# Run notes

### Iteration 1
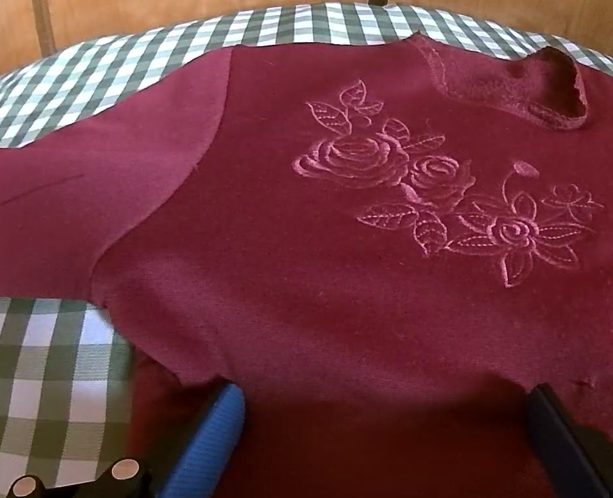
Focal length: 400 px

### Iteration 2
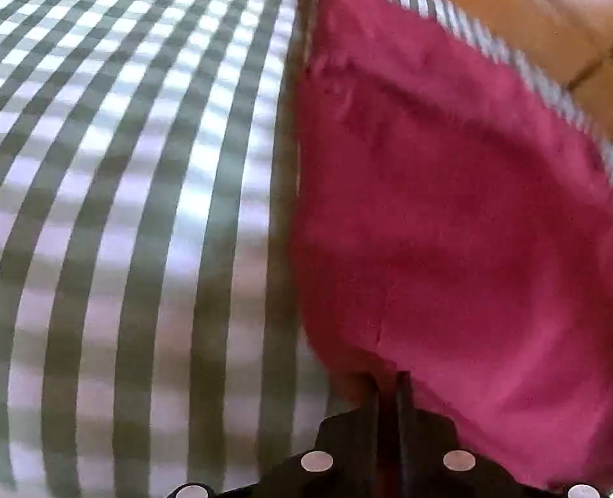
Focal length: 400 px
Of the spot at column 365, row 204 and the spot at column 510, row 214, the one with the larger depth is the spot at column 510, row 214.
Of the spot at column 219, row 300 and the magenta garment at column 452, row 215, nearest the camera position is the spot at column 219, row 300.
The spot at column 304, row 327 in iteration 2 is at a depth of 168 mm.
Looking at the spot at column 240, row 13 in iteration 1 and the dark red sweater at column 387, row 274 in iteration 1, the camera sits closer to the dark red sweater at column 387, row 274 in iteration 1.
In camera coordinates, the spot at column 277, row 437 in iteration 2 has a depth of 139 mm.
